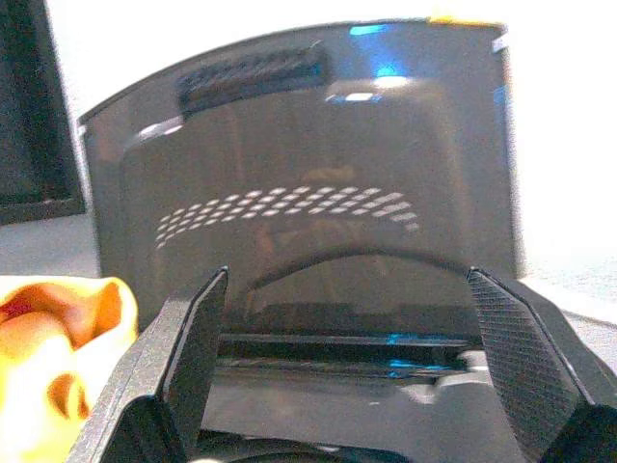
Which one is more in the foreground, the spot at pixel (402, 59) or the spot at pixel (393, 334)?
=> The spot at pixel (402, 59)
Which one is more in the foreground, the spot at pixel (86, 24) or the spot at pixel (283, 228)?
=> The spot at pixel (283, 228)
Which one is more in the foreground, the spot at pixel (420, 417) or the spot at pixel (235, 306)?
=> The spot at pixel (420, 417)
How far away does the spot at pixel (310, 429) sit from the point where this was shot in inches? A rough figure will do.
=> 14 inches
